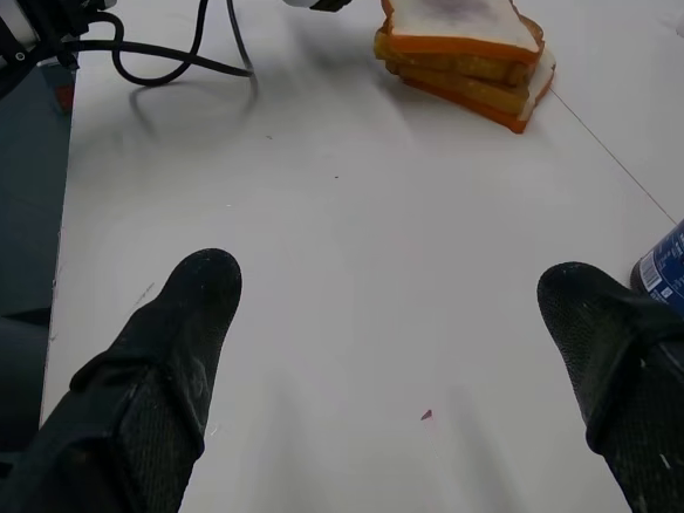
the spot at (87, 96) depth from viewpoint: 32.8 centimeters.
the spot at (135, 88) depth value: 33.9 centimeters.
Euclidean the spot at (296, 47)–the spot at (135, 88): 14.1 centimeters.
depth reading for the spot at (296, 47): 39.9 centimeters.
